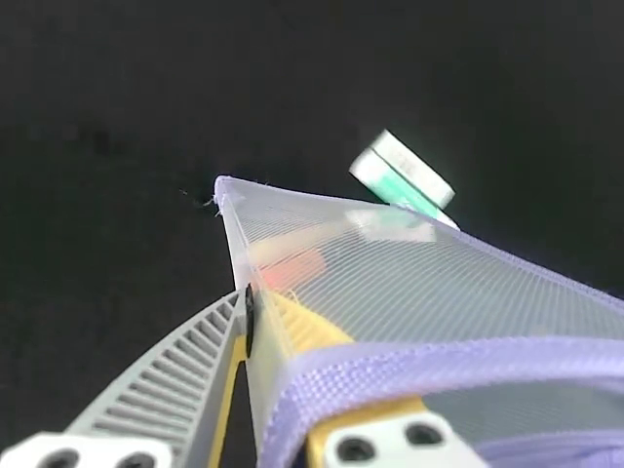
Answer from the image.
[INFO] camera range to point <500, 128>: 311 millimeters
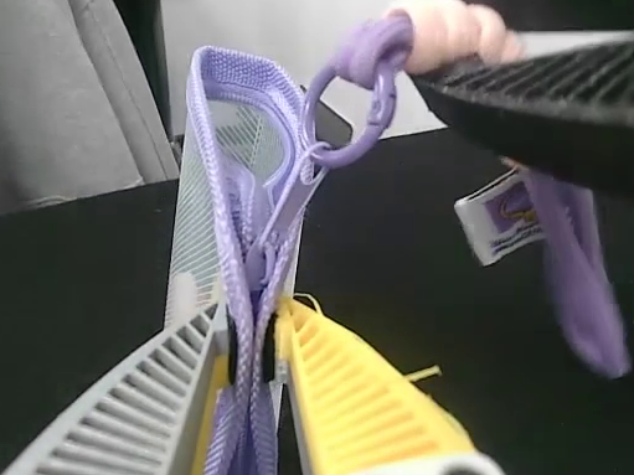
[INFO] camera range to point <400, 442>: 87 millimeters
